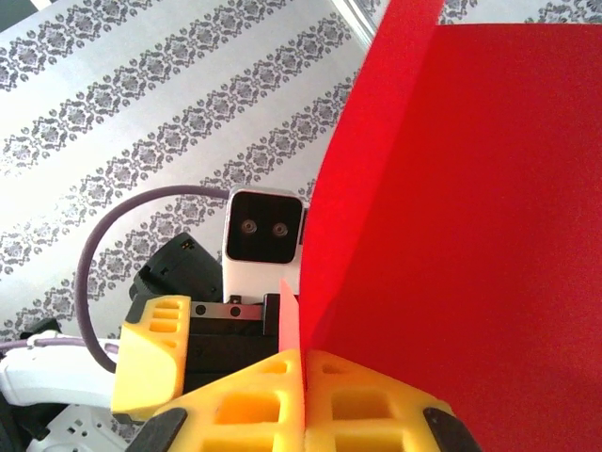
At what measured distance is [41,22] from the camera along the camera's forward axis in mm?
638

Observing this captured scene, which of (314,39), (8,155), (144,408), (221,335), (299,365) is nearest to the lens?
(299,365)

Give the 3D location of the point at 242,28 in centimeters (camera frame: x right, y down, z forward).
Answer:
(-11.0, -37.6, 68.7)

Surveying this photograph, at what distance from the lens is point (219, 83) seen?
67.2cm

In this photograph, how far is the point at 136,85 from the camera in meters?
0.646

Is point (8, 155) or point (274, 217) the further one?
point (8, 155)

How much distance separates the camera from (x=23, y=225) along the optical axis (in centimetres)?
59.5

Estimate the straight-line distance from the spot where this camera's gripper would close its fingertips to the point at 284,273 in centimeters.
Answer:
13.4

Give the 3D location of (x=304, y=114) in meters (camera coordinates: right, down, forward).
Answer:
(0.006, -0.218, 0.698)

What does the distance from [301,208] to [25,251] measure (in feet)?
1.917

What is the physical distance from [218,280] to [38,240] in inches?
19.09

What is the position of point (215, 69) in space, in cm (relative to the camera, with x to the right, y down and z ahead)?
(-15.6, -29.4, 67.3)

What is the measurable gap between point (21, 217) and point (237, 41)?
479 millimetres

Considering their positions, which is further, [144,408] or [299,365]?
[144,408]

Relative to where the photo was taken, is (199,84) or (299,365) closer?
(299,365)

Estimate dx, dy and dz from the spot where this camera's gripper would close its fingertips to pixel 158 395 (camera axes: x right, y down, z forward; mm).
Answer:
(-51, 23, 36)

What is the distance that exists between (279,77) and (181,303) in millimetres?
610

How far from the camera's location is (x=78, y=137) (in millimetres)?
621

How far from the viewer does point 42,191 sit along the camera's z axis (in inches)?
23.79

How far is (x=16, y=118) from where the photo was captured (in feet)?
2.012

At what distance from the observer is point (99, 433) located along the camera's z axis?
0.415 m

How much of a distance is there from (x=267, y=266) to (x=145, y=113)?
1.767 ft

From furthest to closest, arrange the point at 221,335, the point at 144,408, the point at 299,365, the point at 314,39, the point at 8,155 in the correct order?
the point at 314,39 → the point at 8,155 → the point at 221,335 → the point at 144,408 → the point at 299,365

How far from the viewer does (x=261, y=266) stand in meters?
0.224

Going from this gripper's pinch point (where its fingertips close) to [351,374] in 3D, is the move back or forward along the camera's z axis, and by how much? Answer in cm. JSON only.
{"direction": "back", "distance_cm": 1.7}

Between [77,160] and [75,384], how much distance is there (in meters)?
0.414

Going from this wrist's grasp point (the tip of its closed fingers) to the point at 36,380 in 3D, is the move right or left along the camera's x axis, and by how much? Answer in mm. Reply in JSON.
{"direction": "left", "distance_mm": 256}
